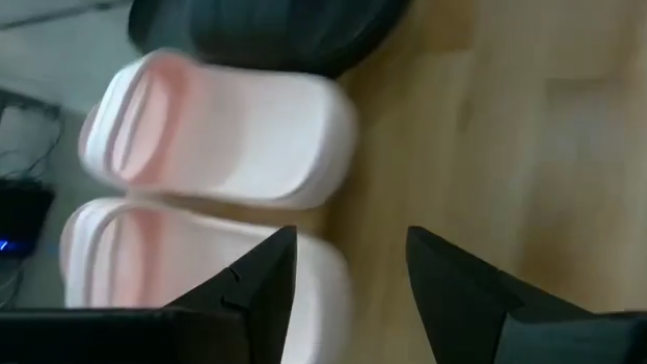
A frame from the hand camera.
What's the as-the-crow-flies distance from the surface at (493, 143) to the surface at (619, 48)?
about 0.079 metres
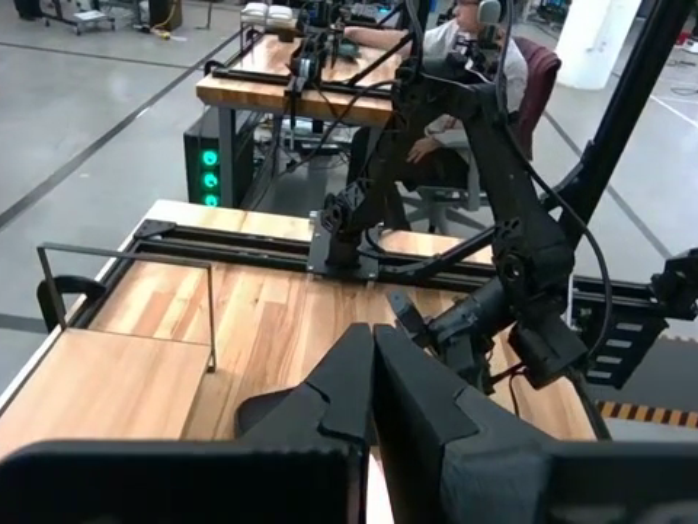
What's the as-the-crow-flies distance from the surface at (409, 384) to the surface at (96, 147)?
about 3.462 metres
